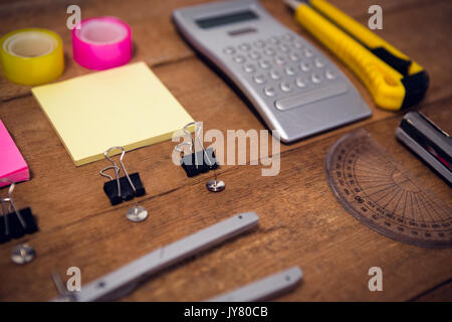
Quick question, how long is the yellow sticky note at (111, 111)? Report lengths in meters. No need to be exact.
0.09 m.
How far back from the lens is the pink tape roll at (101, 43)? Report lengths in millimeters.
454 mm.
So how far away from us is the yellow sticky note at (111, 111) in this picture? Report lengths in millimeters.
434 mm.
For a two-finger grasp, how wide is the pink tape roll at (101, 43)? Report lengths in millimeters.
40 mm.
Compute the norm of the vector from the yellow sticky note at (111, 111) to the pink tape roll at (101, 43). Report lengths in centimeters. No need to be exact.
5 cm.
